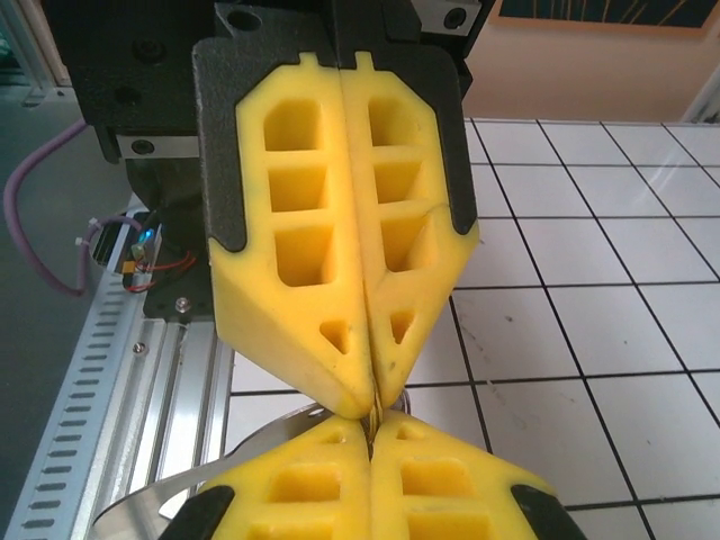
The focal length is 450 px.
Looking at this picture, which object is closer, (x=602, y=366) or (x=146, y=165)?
(x=146, y=165)

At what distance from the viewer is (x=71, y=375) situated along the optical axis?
0.350 meters

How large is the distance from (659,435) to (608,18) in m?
0.566

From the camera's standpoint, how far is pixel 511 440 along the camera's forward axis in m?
0.343

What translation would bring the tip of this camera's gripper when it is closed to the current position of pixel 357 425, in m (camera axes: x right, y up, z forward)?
(-0.003, 0.006, -0.010)

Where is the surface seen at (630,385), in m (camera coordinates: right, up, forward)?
(0.235, -0.096, 0.381)

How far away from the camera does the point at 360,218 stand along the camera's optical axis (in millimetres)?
80

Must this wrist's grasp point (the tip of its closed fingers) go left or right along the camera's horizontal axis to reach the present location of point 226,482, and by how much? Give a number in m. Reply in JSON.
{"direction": "left", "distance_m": 0.022}

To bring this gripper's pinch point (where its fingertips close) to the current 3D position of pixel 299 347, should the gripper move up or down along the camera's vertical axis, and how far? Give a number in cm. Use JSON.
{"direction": "up", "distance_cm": 2.2}

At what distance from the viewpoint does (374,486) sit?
0.063 meters

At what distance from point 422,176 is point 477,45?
64.2cm

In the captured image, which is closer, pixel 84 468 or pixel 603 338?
pixel 84 468

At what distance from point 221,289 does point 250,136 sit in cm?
2.7

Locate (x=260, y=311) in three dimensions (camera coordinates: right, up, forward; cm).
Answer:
(-1.6, -0.6, 7.4)

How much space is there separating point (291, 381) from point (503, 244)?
0.430m

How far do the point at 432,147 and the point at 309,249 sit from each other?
0.103 feet

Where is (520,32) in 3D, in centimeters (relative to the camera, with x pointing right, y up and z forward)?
(22.6, 34.2, 62.0)

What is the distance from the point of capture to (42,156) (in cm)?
31.3

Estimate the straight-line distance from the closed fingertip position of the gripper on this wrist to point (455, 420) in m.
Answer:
0.279

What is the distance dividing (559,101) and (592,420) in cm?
53.6

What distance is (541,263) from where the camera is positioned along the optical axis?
465 millimetres

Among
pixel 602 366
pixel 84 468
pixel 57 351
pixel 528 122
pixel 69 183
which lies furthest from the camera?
pixel 528 122

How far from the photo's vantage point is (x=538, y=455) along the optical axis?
0.337 m

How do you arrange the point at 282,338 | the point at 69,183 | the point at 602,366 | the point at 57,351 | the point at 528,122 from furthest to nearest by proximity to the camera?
1. the point at 528,122
2. the point at 69,183
3. the point at 602,366
4. the point at 57,351
5. the point at 282,338

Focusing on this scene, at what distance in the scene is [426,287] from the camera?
0.082 metres

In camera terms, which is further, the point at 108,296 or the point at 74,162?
the point at 74,162

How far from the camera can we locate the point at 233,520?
0.057 meters
